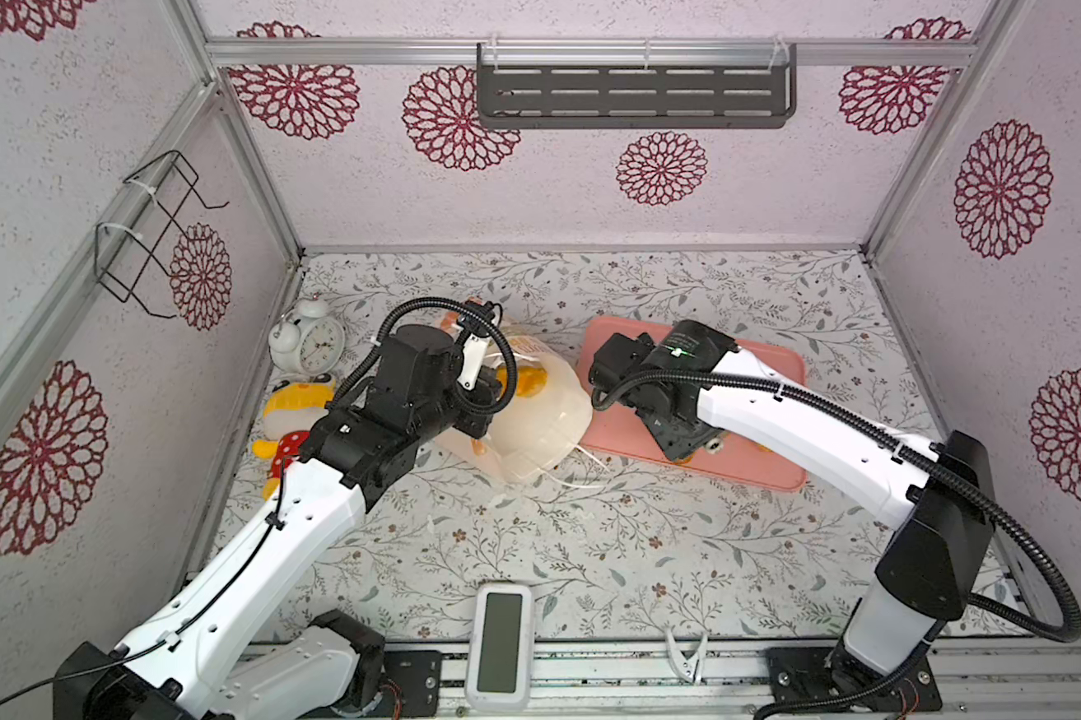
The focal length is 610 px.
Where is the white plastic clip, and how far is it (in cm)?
(688, 670), 75.3 cm
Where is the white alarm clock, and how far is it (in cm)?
(311, 342), 99.9 cm
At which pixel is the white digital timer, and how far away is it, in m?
(499, 675), 0.724 m
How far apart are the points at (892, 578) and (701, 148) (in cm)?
80.6
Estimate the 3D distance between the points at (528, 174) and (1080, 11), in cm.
82.6
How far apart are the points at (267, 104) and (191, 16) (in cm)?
16.9
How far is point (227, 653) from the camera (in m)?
0.438
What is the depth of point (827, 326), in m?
1.121
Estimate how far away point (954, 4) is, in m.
0.912
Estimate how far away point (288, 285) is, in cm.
124.4
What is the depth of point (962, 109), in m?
1.009
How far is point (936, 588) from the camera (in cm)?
45.9
